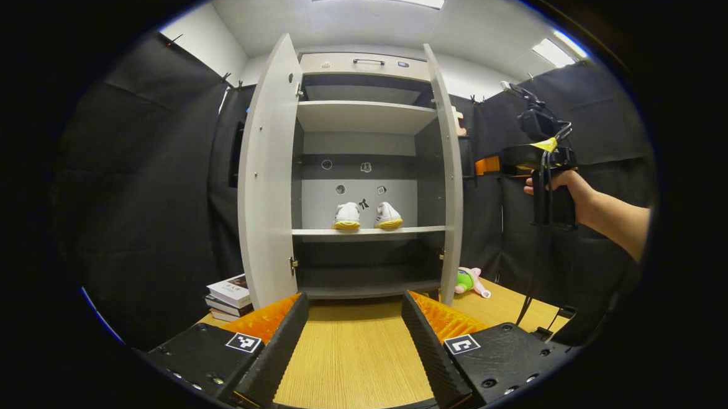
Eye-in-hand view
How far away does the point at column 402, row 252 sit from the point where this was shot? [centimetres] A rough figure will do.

79 cm

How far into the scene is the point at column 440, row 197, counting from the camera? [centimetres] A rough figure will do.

61 cm

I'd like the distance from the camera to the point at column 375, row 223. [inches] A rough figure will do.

23 in

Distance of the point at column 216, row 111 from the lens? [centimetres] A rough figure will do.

78 cm

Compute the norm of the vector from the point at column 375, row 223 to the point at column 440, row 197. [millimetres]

233 mm

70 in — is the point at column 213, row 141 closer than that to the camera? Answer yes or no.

Yes

